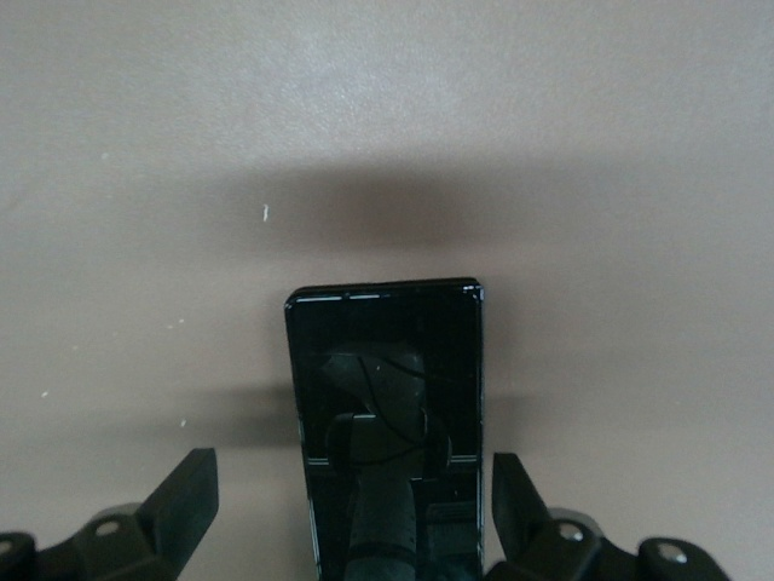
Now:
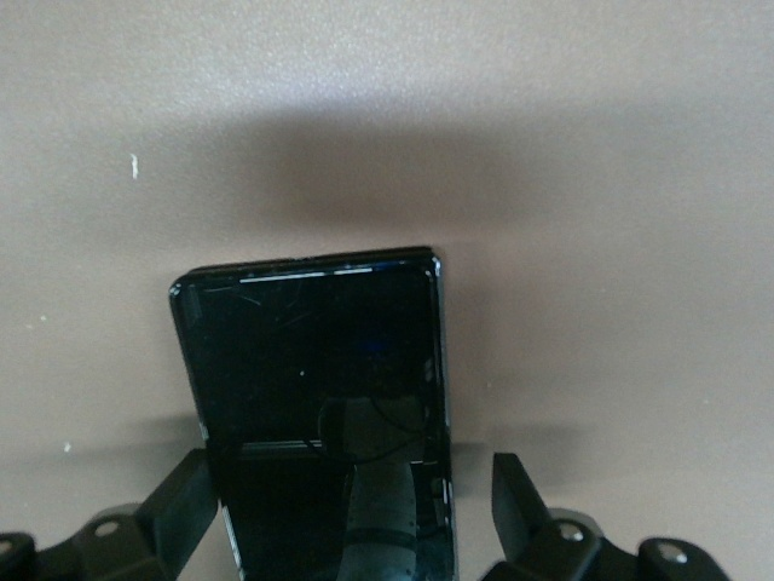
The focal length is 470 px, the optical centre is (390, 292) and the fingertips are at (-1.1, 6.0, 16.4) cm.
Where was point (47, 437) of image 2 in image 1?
[169, 413]
